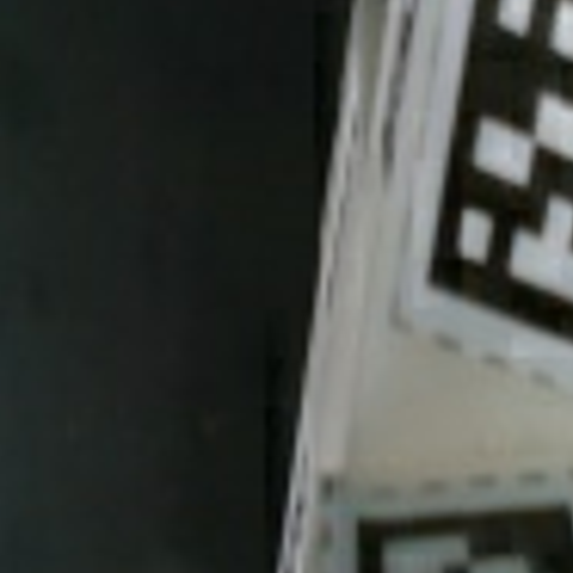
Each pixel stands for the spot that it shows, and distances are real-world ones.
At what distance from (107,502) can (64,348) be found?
0.021 m

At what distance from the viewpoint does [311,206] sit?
0.633ft

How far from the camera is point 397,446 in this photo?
98 mm

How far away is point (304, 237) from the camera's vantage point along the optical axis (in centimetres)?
19.4

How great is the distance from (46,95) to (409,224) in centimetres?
11.5

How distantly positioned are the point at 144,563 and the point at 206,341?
0.032m

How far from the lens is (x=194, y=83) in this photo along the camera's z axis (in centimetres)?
19.0

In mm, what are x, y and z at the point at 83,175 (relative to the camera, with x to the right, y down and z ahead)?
(-39, -12, 195)

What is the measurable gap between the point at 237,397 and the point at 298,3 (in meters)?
0.048

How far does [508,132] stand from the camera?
0.091 meters

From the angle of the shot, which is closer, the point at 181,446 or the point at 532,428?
the point at 532,428

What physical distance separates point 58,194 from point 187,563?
51mm

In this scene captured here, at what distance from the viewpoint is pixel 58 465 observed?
20.9 cm

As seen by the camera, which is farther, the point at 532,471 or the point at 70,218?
the point at 70,218

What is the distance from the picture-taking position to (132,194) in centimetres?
19.5

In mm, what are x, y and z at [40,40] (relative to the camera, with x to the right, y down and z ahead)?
(-45, -26, 190)

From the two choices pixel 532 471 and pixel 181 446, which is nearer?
pixel 532 471

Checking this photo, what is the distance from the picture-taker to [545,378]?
0.314ft

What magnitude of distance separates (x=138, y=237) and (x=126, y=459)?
28 mm

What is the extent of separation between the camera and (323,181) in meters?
0.192

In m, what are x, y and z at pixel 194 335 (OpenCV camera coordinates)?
(-0.018, 0.006, 0.201)
